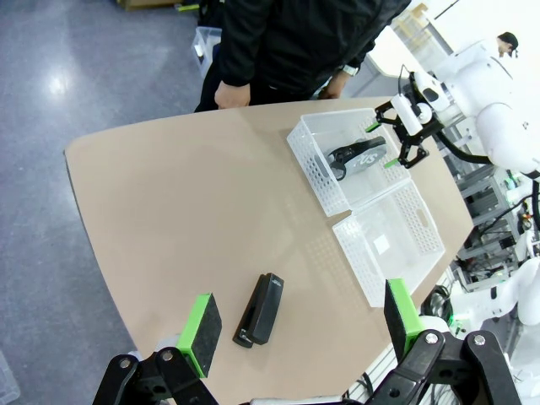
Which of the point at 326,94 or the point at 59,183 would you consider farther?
the point at 59,183

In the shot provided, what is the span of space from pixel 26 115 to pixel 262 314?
1.527 metres

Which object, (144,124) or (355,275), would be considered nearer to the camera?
(144,124)

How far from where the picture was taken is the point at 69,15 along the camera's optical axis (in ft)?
4.652

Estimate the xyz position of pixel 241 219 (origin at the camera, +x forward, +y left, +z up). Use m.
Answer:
(0.520, 0.049, -0.022)

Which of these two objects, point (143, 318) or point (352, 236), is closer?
point (143, 318)

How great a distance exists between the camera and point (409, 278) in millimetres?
642

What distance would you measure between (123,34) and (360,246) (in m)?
1.923

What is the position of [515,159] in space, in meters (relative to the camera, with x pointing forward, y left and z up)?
(0.416, -0.434, 0.084)

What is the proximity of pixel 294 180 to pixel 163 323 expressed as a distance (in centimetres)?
36.9

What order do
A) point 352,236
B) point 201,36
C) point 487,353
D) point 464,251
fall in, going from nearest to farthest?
1. point 487,353
2. point 352,236
3. point 201,36
4. point 464,251

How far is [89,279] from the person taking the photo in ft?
3.565

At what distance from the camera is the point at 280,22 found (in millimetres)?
593

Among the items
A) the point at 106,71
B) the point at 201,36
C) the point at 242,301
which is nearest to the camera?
the point at 242,301

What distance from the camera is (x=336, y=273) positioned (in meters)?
0.586

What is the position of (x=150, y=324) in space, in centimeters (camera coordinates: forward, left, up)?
(38.1, 16.6, -16.3)

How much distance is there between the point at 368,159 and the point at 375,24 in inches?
13.07

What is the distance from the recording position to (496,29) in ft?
7.475

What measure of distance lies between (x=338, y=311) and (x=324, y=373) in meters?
0.123

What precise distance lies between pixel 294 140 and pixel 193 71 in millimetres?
1446

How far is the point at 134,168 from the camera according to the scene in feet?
1.478

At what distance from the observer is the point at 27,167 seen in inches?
42.36

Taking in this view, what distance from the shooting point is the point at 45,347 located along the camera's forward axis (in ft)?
2.910
